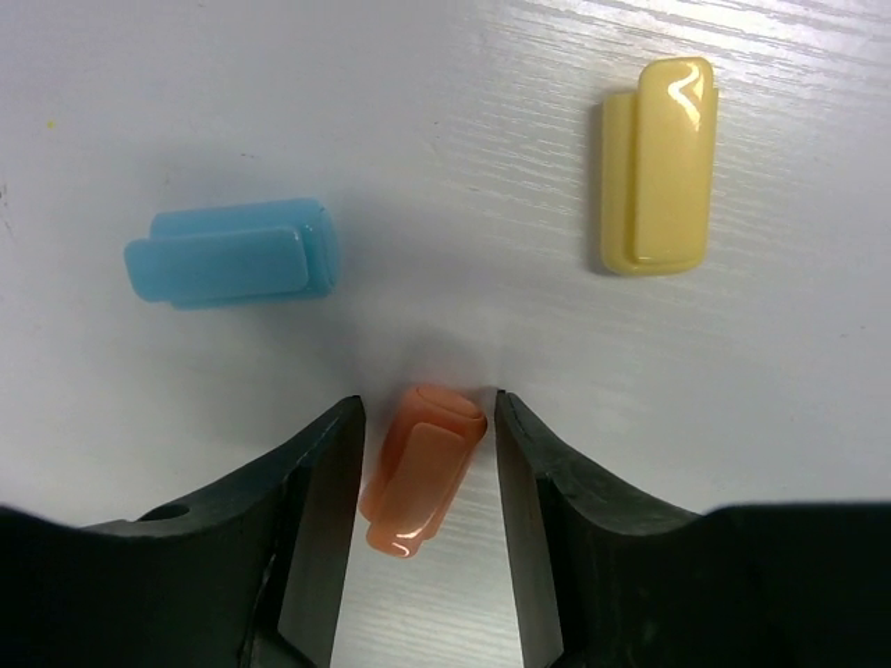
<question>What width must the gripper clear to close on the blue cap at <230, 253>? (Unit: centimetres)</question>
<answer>2.2 centimetres</answer>
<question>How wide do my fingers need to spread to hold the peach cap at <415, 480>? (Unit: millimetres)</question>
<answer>22 millimetres</answer>
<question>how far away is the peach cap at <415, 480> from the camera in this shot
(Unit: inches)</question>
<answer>5.6 inches</answer>
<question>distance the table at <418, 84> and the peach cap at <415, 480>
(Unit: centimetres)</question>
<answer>9.6 centimetres</answer>
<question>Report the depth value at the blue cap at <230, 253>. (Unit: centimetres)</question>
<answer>12.1 centimetres</answer>
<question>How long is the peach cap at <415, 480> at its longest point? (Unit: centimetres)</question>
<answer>4.8 centimetres</answer>
